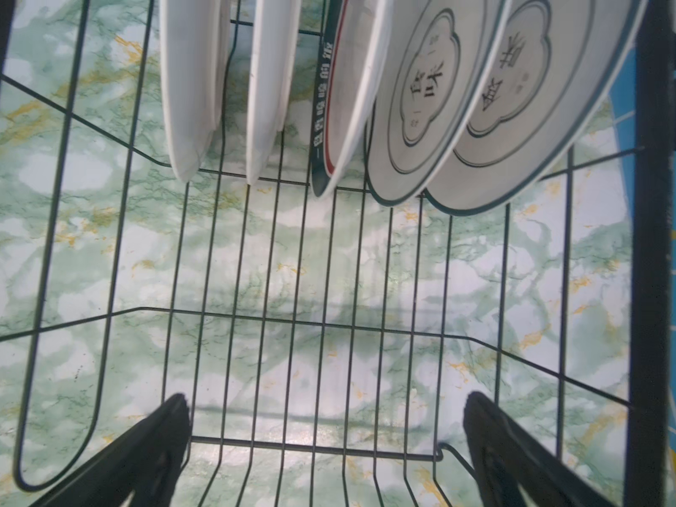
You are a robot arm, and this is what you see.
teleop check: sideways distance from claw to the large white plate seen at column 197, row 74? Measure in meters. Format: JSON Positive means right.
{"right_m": -0.071}
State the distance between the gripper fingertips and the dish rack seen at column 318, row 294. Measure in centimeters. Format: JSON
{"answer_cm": 17.2}
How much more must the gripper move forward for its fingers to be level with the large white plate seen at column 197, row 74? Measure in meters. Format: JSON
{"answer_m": 0.121}
